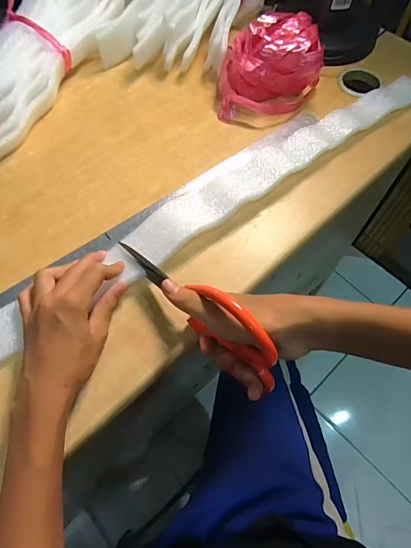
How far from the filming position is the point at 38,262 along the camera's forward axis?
402 millimetres

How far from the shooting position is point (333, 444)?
99.3cm

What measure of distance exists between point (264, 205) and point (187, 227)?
11.0 cm

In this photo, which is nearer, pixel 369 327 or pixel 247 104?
pixel 369 327

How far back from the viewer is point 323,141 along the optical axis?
1.553 ft

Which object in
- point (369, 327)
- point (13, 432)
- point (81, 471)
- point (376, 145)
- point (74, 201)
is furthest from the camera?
point (81, 471)

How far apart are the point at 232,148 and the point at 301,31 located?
0.172 metres

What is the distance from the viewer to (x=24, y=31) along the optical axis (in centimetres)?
48.6

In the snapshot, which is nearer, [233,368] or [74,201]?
[233,368]

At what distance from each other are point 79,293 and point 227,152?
0.907 feet

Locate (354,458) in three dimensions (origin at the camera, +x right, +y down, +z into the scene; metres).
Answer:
(0.399, 0.495, 0.979)

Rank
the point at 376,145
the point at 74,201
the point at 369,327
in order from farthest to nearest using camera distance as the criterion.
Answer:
the point at 376,145
the point at 74,201
the point at 369,327

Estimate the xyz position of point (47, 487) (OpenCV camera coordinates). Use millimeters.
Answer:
(-118, 159, 272)

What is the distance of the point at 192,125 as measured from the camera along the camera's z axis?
510 mm

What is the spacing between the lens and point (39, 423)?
28.7 centimetres

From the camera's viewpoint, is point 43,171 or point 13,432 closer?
point 13,432

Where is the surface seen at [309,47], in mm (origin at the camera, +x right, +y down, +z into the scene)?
(135, -292, 482)

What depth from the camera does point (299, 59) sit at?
48.4 centimetres

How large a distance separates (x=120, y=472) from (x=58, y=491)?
0.690 metres

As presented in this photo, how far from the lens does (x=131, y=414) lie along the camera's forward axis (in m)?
0.919

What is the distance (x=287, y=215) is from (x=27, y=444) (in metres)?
0.348

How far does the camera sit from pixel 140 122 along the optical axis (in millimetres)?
509

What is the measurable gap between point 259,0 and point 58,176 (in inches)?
16.97
